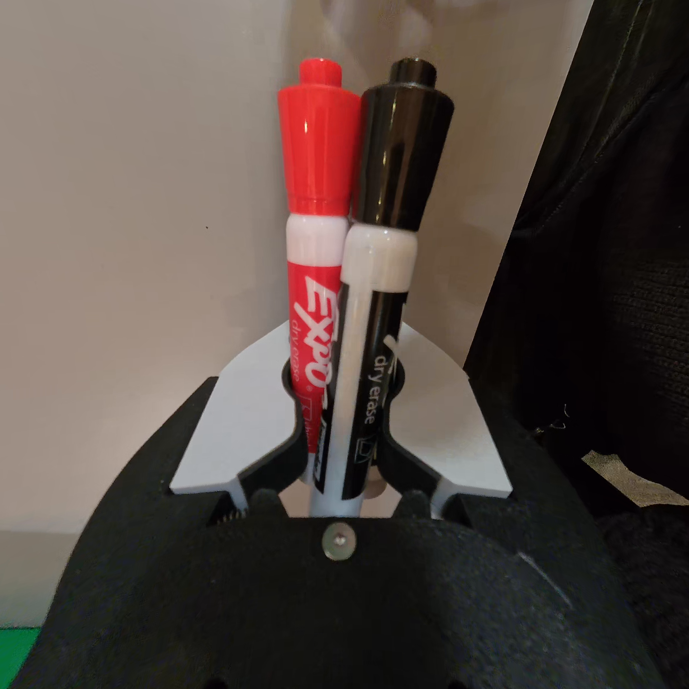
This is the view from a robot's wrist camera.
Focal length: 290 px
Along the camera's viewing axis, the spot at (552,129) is 23.6 cm out.
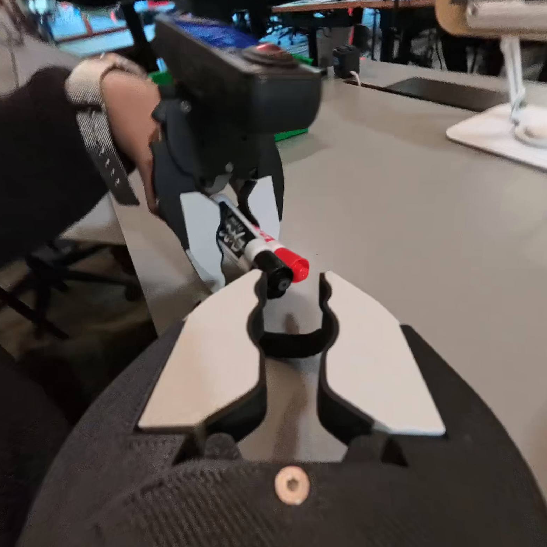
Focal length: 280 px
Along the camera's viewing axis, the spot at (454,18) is 34.8 cm out.
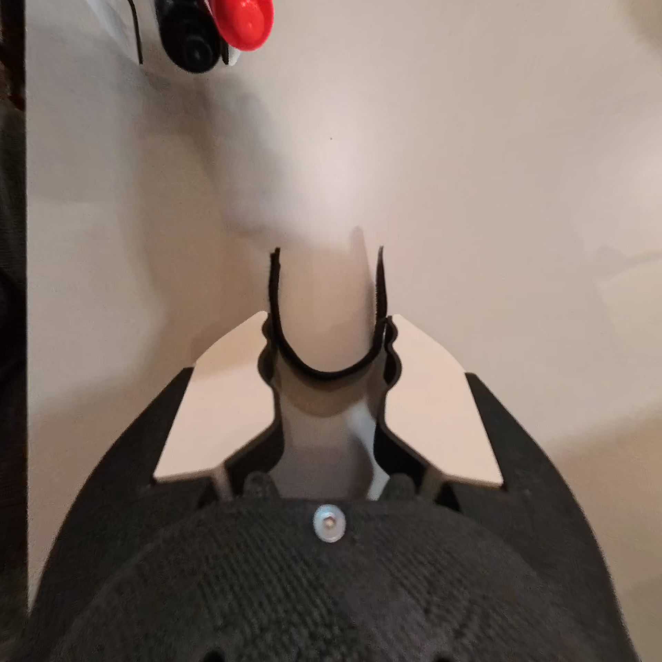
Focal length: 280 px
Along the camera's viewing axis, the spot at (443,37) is 20.0 cm out.
